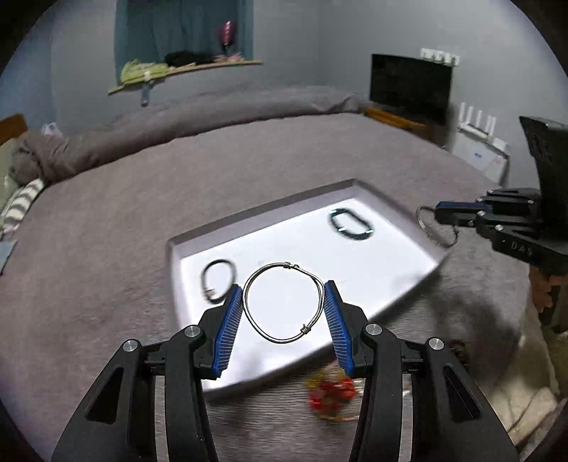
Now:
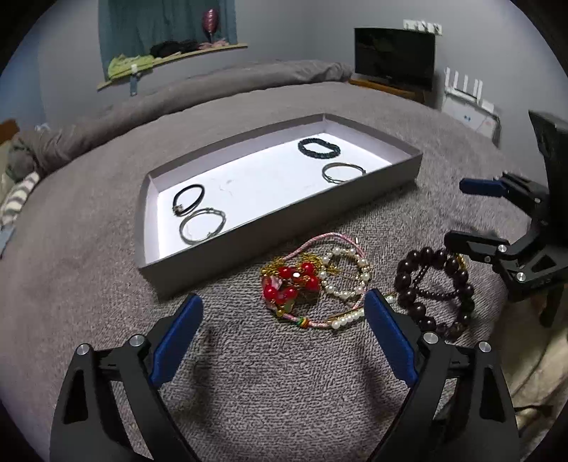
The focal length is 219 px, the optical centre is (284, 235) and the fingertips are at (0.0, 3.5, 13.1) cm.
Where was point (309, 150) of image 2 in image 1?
[341, 228]
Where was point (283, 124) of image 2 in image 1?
[313, 192]
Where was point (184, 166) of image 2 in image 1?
[209, 234]
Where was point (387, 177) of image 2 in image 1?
[422, 284]
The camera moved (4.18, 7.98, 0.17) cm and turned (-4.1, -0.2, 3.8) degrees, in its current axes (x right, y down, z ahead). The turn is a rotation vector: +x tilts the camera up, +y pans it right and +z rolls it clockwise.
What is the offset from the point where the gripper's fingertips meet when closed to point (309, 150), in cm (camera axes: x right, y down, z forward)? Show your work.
Same point in image 1: (341, 228)
Lens distortion: too large to triangulate
Estimated depth ≈ 27.8 cm
Right of the camera ≈ 3.5 cm
Down from the camera ≈ -11.3 cm
From the fingertips = (right, down, depth) - fingertips = (3.5, -11.3, 27.8) - (0.0, 3.5, 13.1) = (3.5, -14.8, 14.7) cm
Between the fingers? no
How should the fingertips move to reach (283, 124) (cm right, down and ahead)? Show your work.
Same point in image 1: (313, 192)
Lens distortion: too large to triangulate
Estimated depth ≈ 30.2 cm
Right of the camera ≈ 0.0 cm
Down from the camera ≈ -16.6 cm
From the fingertips = (right, down, depth) - fingertips = (0.0, -16.6, 30.2) - (0.0, 3.5, 13.1) = (0.0, -20.1, 17.1) cm
Between the fingers? no
